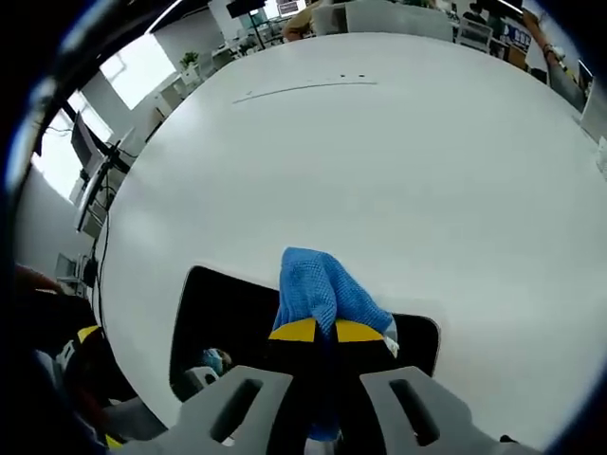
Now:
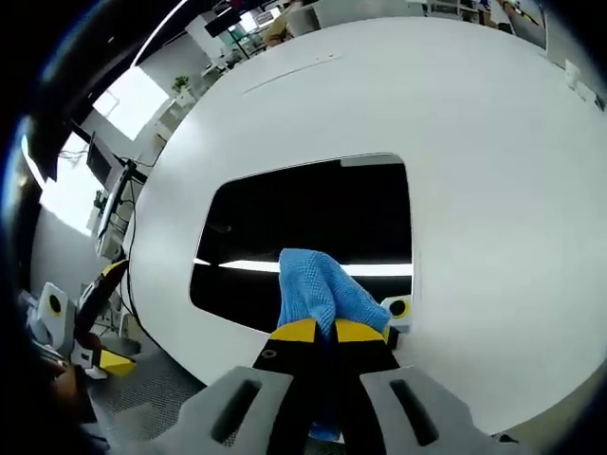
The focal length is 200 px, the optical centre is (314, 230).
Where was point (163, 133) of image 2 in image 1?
[162, 107]
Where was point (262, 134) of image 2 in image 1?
[261, 192]
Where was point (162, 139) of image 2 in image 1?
[160, 114]
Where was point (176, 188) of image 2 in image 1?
[151, 220]
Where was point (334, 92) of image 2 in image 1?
[372, 149]
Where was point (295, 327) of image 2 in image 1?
on the gripper
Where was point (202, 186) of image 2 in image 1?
[179, 242]
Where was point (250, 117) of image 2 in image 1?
[249, 148]
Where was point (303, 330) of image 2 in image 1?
on the gripper
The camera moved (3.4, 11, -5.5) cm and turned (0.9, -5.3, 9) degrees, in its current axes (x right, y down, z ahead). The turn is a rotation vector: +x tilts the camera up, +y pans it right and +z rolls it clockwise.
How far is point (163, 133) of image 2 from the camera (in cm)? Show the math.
In image 1: (162, 107)
Lens distortion: too large to triangulate
Depth by eye ≈ 298.3 cm
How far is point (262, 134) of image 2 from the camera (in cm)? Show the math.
In image 1: (261, 192)
Lens distortion: too large to triangulate
Depth by eye ≈ 25.4 cm
